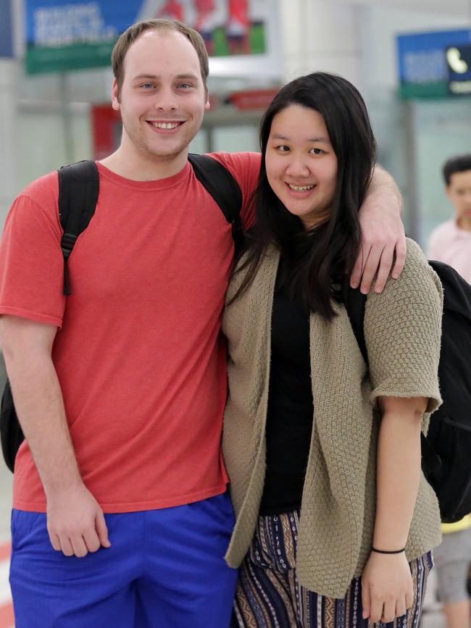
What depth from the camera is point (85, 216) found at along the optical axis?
243cm

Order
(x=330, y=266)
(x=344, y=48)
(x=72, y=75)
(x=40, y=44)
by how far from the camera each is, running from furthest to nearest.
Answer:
(x=344, y=48) > (x=72, y=75) > (x=40, y=44) > (x=330, y=266)

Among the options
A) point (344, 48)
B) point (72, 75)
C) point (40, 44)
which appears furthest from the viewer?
point (344, 48)

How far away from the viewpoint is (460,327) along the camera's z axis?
2512 millimetres

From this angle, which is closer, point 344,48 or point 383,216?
point 383,216

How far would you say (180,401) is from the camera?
2492 millimetres

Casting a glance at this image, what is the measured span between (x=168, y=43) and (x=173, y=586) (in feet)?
4.64

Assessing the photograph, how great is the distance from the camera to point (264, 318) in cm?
244

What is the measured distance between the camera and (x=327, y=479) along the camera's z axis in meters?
2.42

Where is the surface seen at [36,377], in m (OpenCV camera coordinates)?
(-0.49, 0.16, 2.37)

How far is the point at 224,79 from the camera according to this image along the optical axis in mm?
11000

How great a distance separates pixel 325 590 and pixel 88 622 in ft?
2.02

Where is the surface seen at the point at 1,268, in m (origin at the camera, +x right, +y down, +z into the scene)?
(-0.58, -0.11, 2.39)

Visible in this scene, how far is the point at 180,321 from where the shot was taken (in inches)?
98.2

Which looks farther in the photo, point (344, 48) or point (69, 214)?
point (344, 48)

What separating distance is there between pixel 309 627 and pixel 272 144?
1.25m

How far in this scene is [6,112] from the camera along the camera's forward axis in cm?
884

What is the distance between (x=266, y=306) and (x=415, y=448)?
1.68 ft

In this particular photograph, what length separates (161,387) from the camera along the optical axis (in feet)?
8.09

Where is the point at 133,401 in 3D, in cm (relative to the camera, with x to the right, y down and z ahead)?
(-26, 22, 246)

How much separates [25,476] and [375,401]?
0.93 m

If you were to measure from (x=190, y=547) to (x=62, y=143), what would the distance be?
757cm
